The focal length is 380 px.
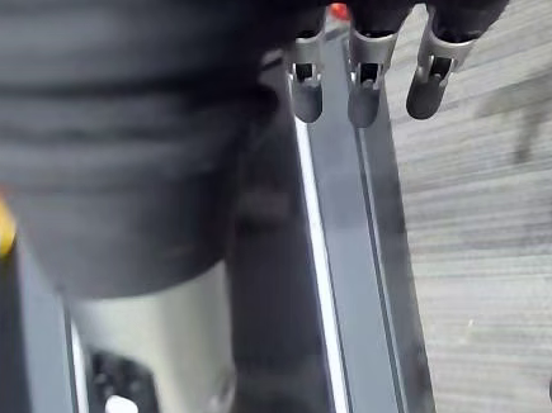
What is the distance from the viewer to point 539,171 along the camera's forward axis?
52.3 cm

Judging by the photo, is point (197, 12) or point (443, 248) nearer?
point (197, 12)

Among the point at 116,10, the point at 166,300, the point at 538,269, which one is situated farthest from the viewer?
the point at 538,269

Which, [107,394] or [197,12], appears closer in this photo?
[197,12]

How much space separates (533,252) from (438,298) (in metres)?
0.157

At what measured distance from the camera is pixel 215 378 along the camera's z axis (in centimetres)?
8.5

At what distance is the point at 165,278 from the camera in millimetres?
71

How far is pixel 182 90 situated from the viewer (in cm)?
5.4

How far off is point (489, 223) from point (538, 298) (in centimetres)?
12.4

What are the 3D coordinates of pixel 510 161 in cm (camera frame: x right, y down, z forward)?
(35.0, -6.7, 54.4)

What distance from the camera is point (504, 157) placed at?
548 millimetres

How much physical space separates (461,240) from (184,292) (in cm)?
59.9

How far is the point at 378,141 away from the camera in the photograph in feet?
2.037

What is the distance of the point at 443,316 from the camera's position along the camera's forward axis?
60.6cm

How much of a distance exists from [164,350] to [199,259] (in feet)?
0.064

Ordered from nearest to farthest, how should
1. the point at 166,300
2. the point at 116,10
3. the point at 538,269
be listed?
1. the point at 116,10
2. the point at 166,300
3. the point at 538,269

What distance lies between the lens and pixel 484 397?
0.577 m

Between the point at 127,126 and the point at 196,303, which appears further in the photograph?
the point at 196,303

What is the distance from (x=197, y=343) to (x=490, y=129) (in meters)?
0.606

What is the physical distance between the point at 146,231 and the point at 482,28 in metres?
0.094

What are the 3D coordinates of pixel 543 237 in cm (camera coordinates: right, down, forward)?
(38.5, 4.5, 52.6)

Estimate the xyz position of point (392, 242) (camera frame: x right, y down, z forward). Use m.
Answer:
(0.190, 0.059, 0.614)

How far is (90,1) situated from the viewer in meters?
0.045
